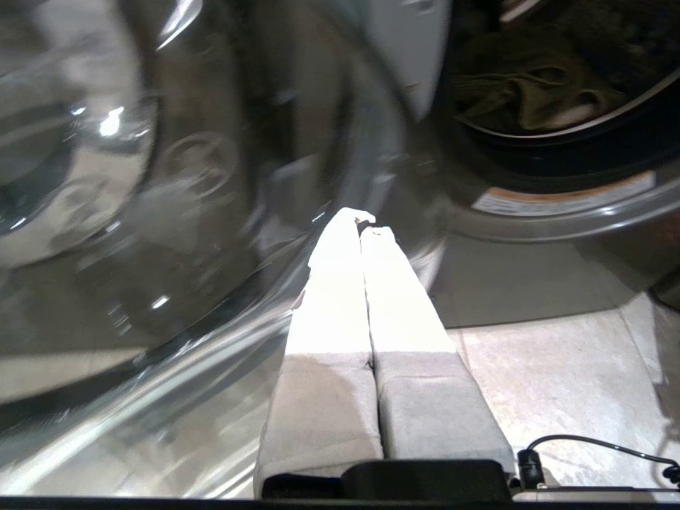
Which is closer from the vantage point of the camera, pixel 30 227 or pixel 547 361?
pixel 30 227

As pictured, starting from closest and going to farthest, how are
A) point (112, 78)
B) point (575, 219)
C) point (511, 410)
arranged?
point (112, 78) < point (575, 219) < point (511, 410)

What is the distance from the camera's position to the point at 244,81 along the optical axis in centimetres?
41.2

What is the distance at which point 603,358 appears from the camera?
34.53 inches

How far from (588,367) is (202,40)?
0.841m

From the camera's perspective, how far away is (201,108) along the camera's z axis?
429 millimetres

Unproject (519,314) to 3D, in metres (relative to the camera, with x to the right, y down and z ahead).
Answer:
(0.320, 0.107, 0.849)

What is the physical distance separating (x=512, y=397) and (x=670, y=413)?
273 millimetres

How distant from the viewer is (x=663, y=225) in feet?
2.240

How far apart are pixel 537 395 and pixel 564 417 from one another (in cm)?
5.2

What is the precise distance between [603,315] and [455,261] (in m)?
0.443

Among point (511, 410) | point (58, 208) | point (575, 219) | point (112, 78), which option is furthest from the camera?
point (511, 410)

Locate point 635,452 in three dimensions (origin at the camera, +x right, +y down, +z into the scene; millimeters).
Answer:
(486, 328, 785)

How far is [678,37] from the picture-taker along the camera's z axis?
2.106 feet

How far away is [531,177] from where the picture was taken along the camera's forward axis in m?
0.615

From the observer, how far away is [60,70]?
367 mm

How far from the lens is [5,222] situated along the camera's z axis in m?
0.500

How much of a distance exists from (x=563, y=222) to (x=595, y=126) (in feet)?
0.480

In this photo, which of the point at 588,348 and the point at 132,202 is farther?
the point at 588,348

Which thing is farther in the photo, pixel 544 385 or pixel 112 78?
pixel 544 385

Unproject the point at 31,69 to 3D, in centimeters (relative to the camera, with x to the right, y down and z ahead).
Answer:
(-25.3, -15.1, 36.4)

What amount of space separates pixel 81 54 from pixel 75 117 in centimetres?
6.7

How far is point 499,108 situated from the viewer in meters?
0.709
